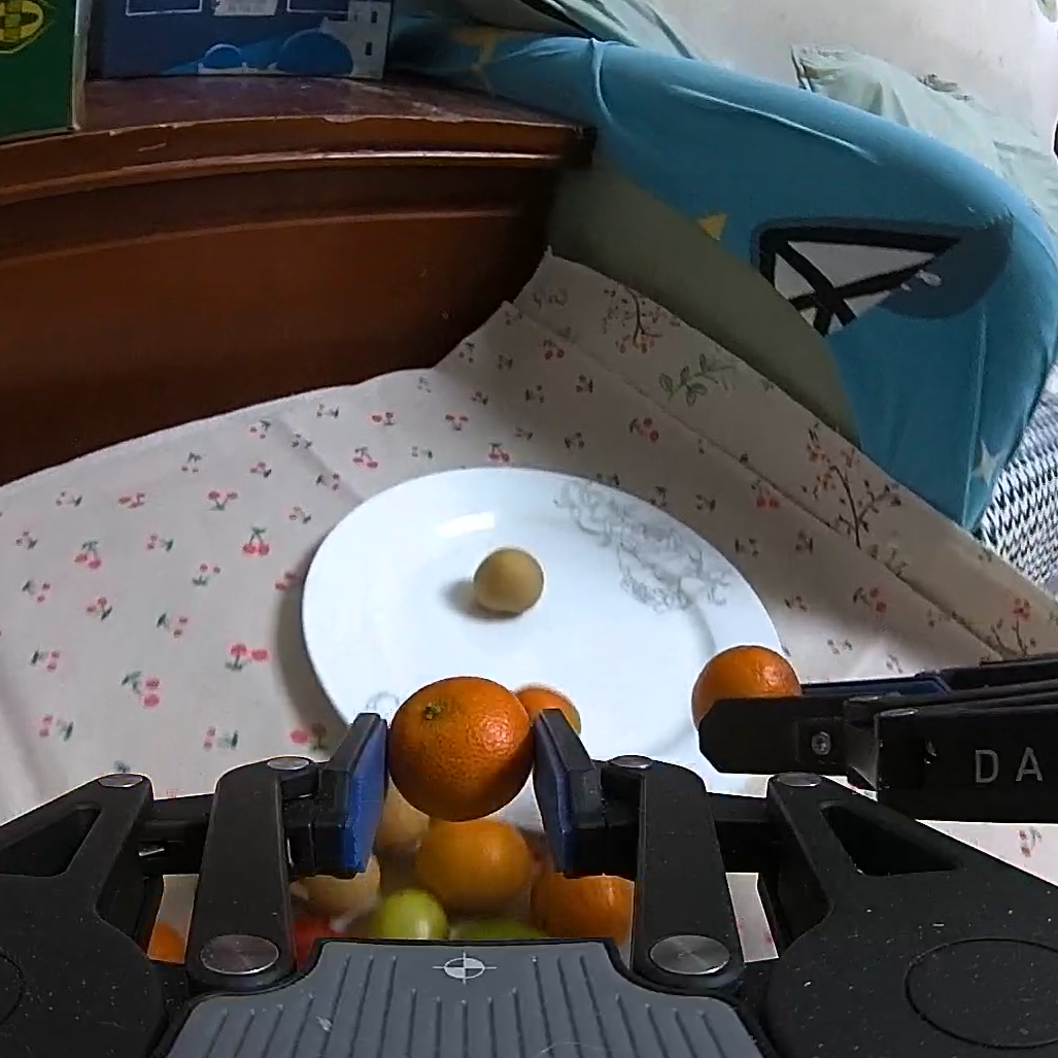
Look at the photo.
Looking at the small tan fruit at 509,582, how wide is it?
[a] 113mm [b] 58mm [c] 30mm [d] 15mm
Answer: c
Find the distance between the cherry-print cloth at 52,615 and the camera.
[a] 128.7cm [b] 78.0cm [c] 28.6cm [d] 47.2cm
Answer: c
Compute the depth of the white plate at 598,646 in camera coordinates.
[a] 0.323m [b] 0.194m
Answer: a
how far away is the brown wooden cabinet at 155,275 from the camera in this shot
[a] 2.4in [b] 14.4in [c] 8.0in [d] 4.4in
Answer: b
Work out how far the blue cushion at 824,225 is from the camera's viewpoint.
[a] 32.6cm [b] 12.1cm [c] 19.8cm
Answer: a
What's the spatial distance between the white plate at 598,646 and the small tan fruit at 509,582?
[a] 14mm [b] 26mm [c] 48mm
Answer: c
